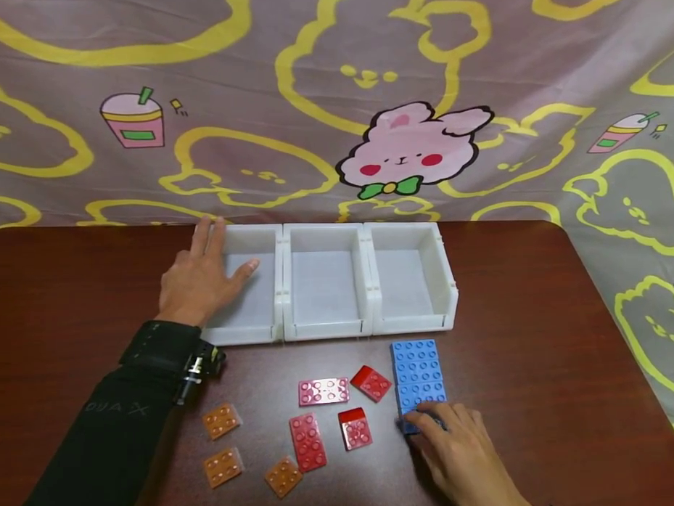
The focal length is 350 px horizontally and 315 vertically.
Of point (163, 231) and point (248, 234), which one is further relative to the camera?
point (163, 231)

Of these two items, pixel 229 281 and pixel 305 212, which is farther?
pixel 305 212

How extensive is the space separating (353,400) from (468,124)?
42.2cm

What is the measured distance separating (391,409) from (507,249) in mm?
390

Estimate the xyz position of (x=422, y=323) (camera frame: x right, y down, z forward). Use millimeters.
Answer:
(125, 113, 494)

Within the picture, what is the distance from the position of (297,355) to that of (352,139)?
32.7cm

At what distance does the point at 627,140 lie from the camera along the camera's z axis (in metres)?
0.475

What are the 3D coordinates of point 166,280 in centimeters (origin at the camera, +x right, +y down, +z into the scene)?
(-20.7, 3.7, 44.2)

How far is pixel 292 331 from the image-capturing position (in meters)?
0.471

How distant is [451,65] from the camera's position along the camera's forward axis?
1.103 ft

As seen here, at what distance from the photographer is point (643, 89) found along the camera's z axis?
38.7cm

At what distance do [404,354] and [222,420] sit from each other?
9.70 inches

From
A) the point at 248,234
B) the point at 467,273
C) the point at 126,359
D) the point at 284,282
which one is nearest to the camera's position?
the point at 126,359

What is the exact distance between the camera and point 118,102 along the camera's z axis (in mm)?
361

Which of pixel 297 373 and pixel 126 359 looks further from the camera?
pixel 297 373

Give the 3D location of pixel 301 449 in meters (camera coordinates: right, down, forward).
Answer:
(-0.041, 0.256, 0.414)

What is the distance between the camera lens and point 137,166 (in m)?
0.451

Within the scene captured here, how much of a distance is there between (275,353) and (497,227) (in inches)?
19.31

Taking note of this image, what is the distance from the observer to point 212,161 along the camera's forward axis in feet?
1.507

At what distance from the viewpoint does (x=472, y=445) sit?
1.129 feet

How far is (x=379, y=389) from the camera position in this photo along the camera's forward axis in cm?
46.2

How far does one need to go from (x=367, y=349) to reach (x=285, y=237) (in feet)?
0.708

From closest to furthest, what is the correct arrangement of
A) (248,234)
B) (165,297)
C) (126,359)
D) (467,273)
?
(126,359) < (165,297) < (248,234) < (467,273)
